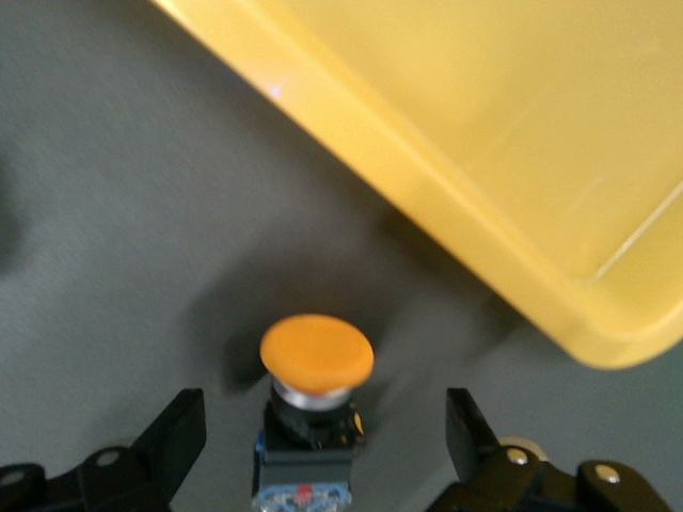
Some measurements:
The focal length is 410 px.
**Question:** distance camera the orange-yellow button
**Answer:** I'd say 13.4 cm.

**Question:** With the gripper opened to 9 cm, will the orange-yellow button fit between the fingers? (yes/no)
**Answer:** yes

